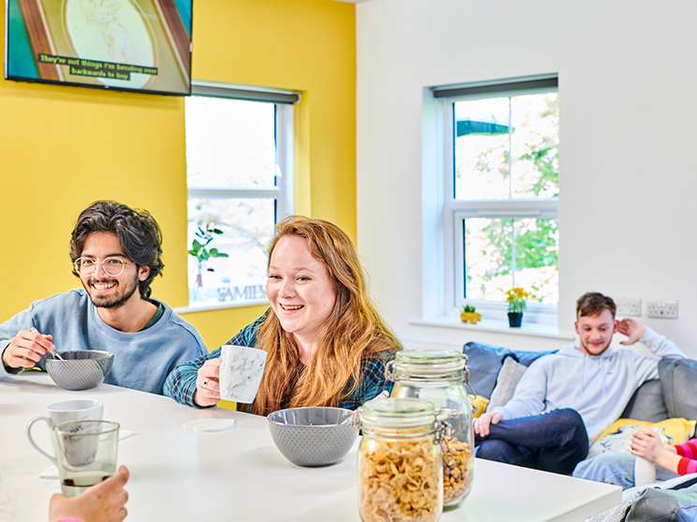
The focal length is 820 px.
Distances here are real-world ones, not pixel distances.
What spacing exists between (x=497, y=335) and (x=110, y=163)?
2114 millimetres

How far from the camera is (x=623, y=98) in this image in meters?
3.79

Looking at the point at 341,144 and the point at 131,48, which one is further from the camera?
the point at 341,144

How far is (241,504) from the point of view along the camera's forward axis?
1077mm

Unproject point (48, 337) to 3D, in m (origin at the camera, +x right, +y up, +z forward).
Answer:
(-0.72, -0.18, 1.95)

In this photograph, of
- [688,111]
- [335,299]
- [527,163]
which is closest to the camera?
[335,299]

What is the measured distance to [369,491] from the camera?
0.94 metres

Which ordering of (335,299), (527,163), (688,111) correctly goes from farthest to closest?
(527,163) > (688,111) > (335,299)

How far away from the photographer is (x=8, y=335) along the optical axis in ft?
7.25

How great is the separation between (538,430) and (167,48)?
243 centimetres

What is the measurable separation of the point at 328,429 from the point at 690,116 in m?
2.94

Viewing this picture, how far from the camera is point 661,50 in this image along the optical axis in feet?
12.0

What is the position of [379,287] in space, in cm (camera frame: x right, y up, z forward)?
(18, -16, 479)

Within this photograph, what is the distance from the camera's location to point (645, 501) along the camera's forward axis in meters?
1.47

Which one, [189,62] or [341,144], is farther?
[341,144]

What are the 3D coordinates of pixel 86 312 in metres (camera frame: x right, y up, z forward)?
(-0.73, -0.14, 2.27)

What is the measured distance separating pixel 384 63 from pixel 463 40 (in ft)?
1.71

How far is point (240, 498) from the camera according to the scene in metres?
1.10

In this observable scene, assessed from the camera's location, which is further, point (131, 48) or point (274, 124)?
point (274, 124)

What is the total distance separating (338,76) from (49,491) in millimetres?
3824

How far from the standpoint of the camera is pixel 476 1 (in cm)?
427

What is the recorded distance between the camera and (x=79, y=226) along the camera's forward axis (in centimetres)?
221

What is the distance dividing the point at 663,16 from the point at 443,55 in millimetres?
1171
